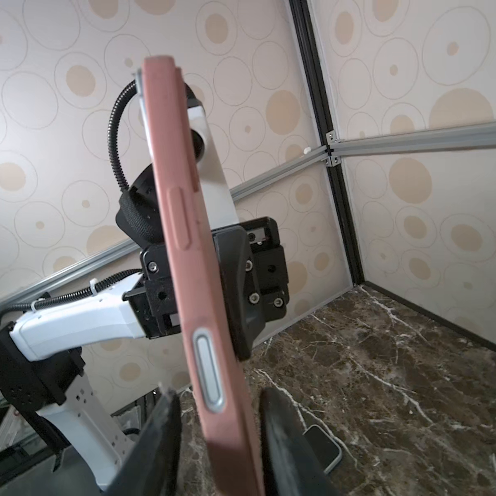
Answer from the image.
What's the move from fingertips to the pink phone case at (221, 393), per gripper axis? (Unit: cm) Answer: 0.0 cm right, then 2.3 cm up, then 1.3 cm back
